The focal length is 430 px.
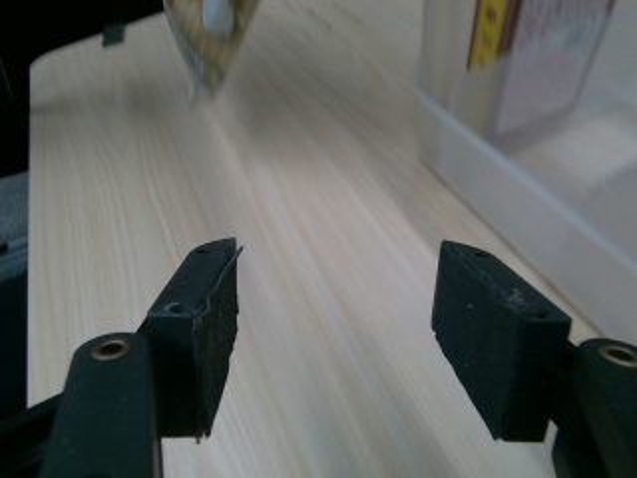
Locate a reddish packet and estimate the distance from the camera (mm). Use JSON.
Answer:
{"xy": [552, 48], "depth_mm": 207}

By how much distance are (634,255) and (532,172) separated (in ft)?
0.206

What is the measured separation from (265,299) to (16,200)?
1446 mm

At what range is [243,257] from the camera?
0.741 ft

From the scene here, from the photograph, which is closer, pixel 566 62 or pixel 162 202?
pixel 566 62

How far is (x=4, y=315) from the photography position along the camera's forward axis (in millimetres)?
297

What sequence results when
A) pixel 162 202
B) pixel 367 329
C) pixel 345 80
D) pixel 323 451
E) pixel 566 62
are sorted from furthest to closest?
pixel 345 80 > pixel 162 202 > pixel 566 62 > pixel 367 329 > pixel 323 451

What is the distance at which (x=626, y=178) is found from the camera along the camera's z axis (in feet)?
0.735

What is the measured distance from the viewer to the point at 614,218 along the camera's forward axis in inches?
8.29

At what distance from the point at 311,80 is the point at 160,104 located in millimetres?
119

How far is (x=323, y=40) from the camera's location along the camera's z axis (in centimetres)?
35.4

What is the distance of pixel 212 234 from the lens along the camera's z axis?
239 mm

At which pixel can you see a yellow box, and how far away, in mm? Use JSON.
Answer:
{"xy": [492, 30], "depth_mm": 195}

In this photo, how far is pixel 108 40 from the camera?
415 mm

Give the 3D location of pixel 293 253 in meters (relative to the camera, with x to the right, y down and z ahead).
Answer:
(-0.013, 0.008, 0.223)

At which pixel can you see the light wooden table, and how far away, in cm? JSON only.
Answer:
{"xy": [311, 190], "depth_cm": 25.0}

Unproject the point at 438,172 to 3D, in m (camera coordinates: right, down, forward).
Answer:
(0.063, -0.035, 0.230)

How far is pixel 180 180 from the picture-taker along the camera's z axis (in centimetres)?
27.1

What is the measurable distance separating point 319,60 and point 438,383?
10.18 inches

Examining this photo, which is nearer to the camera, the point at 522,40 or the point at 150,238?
the point at 522,40
